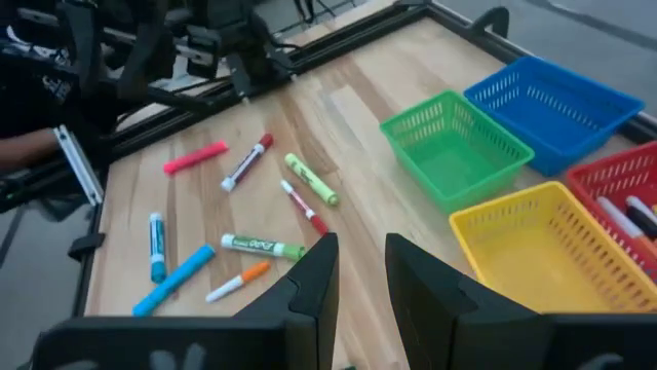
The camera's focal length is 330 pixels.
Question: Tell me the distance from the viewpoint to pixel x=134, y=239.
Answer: About 512 millimeters.

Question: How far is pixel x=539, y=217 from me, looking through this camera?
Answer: Maybe 345 millimeters.

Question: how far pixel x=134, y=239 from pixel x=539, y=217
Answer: Best guess: 548 millimeters.

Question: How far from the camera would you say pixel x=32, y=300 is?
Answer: Approximately 1678 millimeters.

